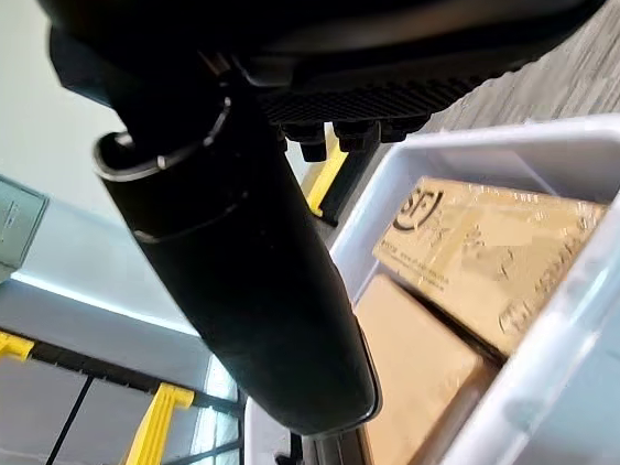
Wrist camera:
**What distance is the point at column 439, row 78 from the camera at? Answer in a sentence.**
Seen from the camera, the point at column 439, row 78 lies at a depth of 6.1 cm.

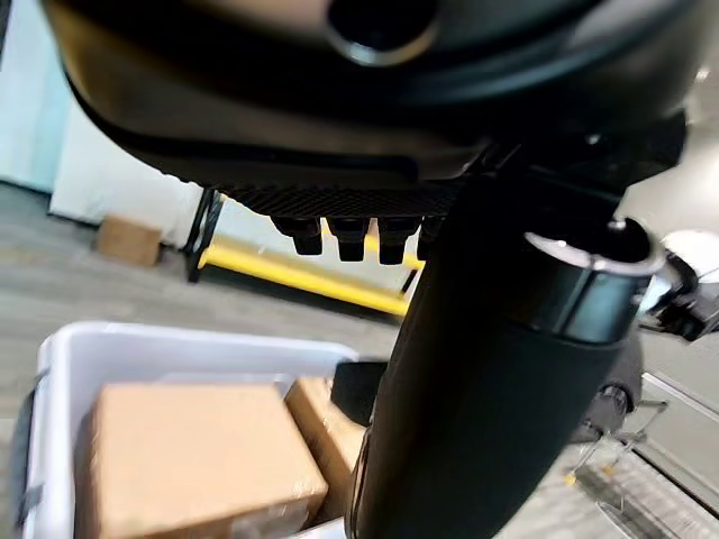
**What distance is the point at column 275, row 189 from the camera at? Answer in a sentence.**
Seen from the camera, the point at column 275, row 189 lies at a depth of 7.2 cm.

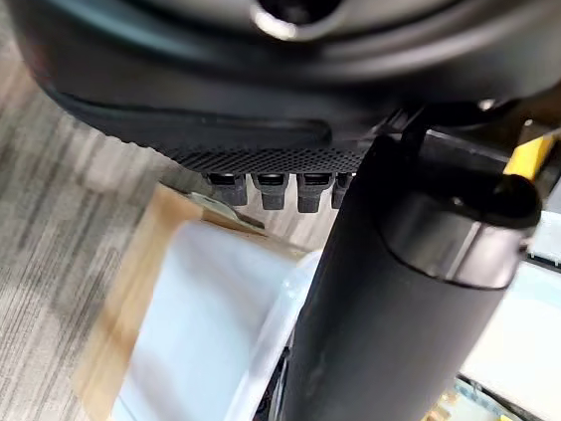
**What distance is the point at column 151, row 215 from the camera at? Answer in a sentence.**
Seen from the camera, the point at column 151, row 215 lies at a depth of 66.1 cm.

